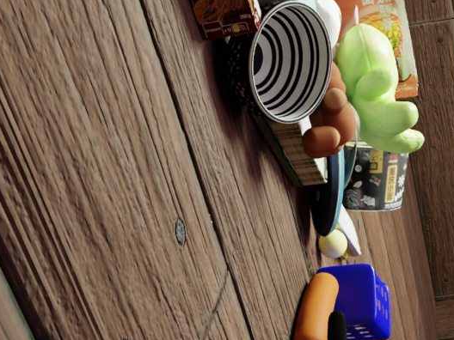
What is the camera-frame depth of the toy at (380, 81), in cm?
113.6
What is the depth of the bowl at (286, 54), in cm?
78.6
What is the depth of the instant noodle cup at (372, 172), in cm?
133.1
